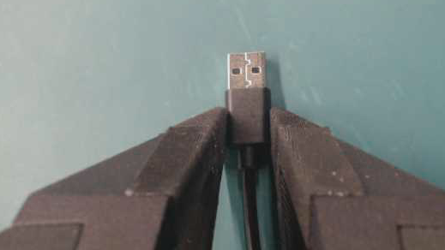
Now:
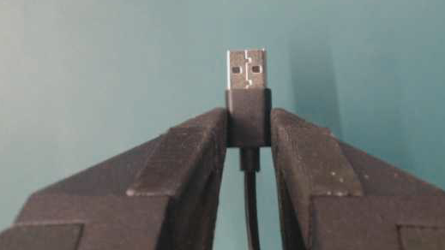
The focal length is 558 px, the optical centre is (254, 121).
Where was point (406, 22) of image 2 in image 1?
out of view
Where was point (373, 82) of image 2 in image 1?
out of view
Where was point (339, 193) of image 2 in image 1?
on the gripper
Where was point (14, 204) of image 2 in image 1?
out of view
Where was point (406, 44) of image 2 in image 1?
out of view
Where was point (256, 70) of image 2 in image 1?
moved
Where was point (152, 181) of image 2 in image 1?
on the gripper
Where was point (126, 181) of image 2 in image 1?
on the gripper
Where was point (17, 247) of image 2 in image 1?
on the gripper
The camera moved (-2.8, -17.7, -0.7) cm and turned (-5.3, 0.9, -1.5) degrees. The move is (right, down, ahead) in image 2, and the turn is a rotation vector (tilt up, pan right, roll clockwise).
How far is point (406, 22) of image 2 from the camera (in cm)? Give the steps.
Same point in image 1: out of view, so can't triangulate
Depth by eye ≈ 18.3 cm
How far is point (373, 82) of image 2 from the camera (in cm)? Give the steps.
Same point in image 1: out of view, so can't triangulate
Depth by eye ≈ 18.4 cm
